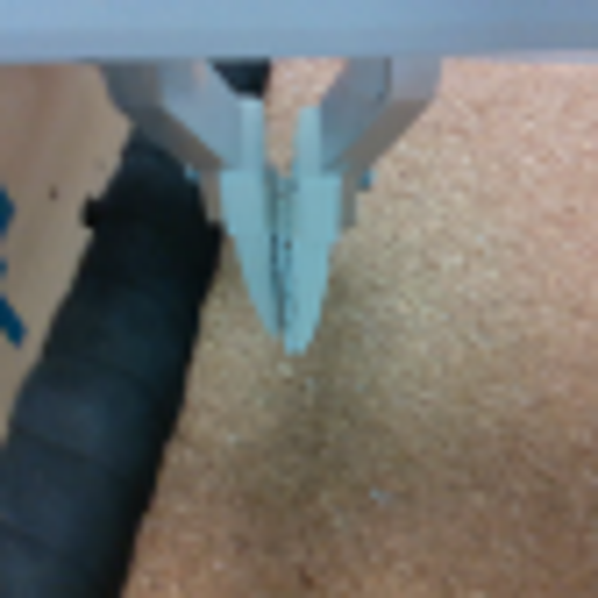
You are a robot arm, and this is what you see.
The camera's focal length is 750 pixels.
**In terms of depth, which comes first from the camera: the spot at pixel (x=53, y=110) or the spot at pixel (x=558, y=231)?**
spot at pixel (x=53, y=110)

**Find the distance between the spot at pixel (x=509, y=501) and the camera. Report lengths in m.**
0.284

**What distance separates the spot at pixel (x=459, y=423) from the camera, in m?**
0.302

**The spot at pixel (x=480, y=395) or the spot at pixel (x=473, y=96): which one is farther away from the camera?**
spot at pixel (x=473, y=96)

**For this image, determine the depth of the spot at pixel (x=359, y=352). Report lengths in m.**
0.323

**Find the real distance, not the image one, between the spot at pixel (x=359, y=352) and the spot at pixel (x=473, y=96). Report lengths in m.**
0.170

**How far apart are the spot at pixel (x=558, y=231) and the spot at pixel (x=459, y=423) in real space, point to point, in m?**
0.111

